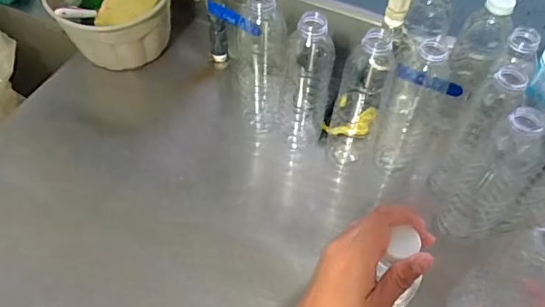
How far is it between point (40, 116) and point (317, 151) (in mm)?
399

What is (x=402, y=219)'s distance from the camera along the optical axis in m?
0.356

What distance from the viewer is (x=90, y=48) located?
0.702 meters

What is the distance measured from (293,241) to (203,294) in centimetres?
12.5

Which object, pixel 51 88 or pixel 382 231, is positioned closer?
pixel 382 231

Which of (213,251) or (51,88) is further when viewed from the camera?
(51,88)

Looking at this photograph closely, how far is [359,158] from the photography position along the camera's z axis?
2.206 ft

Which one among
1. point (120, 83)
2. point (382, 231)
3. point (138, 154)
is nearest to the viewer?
point (382, 231)

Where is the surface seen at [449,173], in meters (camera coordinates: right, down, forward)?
(0.223, 0.025, 0.598)

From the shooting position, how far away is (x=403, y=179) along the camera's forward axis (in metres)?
0.680

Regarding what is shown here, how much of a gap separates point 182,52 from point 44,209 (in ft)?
1.098

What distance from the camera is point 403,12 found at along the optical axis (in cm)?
57.1

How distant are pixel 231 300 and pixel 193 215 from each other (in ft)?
0.425

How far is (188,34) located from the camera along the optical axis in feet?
2.743

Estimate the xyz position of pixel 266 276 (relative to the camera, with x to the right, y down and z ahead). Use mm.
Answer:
(-7, 144, 561)

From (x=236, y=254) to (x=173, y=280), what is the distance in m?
0.080

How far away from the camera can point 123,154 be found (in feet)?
2.228

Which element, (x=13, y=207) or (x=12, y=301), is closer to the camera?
(x=12, y=301)

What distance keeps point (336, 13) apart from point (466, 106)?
224 millimetres

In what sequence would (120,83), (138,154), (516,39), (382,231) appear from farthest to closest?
1. (120,83)
2. (138,154)
3. (516,39)
4. (382,231)

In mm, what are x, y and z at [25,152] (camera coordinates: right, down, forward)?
(-329, 0, 660)

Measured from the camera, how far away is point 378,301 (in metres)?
0.340

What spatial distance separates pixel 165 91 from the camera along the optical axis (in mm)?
772
